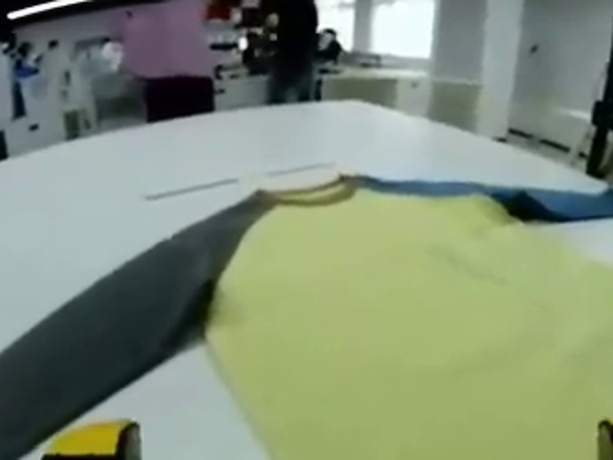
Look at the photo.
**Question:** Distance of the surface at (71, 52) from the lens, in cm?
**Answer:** 484.4 centimetres.

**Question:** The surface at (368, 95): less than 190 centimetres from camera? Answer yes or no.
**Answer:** No.

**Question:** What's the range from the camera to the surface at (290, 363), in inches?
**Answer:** 8.8 inches.

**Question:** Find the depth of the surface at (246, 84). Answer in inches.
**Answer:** 92.0 inches.

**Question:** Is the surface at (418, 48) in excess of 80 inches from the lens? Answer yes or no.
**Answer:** Yes.

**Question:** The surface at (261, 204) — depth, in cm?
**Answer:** 43.5 centimetres.

